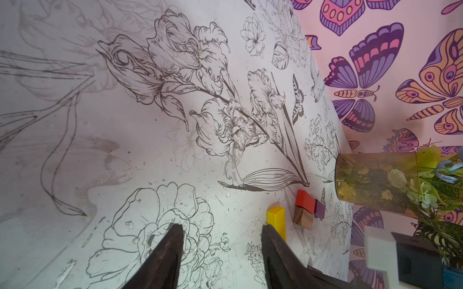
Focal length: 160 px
In gripper-forward terms, how far away is the red block at pixel (x=304, y=200) from the tips in millimetres? Just the number.
Answer:
174
In gripper-forward terms, how far away is the purple block at pixel (x=319, y=214) from the tips in millimetres? Just the number.
Answer:
196
In gripper-forward terms, how far away is the yellow rectangular block at pixel (x=275, y=214) from the tips in millimetres? Just the number.
Answer:
113
